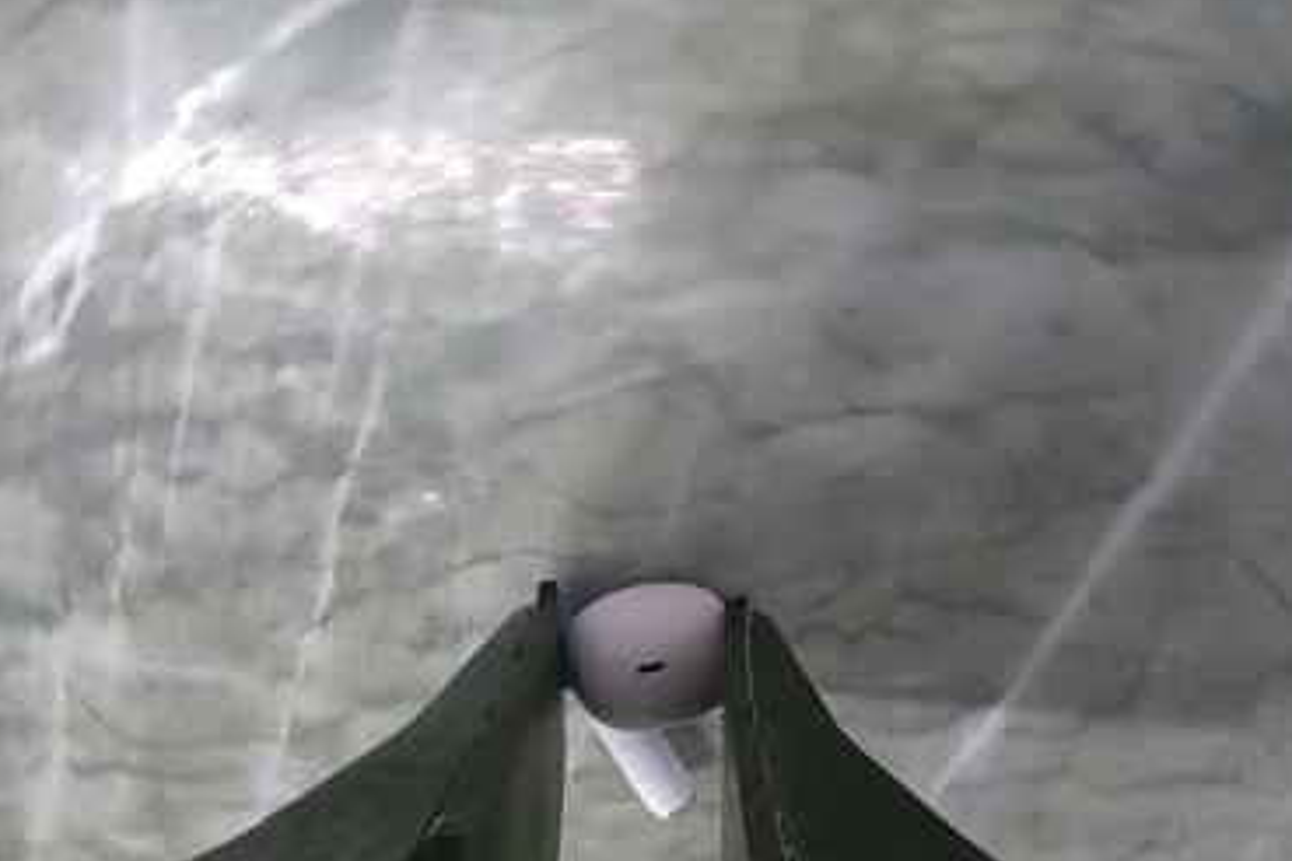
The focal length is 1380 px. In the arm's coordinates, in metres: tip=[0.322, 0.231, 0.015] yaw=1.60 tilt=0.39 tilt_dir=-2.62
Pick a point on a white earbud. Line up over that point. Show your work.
White earbud: pixel (649, 642)
Where the gripper would land: (652, 620)
Error right in the image ≈ 0.004 m
Error up in the image ≈ 0.012 m
Image right, in the arm's axes = (cos(yaw), sin(yaw)) = (cos(1.60), sin(1.60)) = (-0.029, 1.000)
Image up, in the arm's axes = (-sin(yaw), cos(yaw)) = (-1.000, -0.029)
Move = error right × image right + error up × image up = 0.004 × (-0.029, 1.000) + 0.012 × (-1.000, -0.029) = (-0.012, 0.004) m
Goal = tip + move = (0.322, 0.231) + (-0.012, 0.004) = (0.310, 0.235) m
Distance to move = √((-0.012)² + 0.004²) = 0.013 m
Lined up before moving (within 0.02 m)? 0.013 < 0.02, so yes
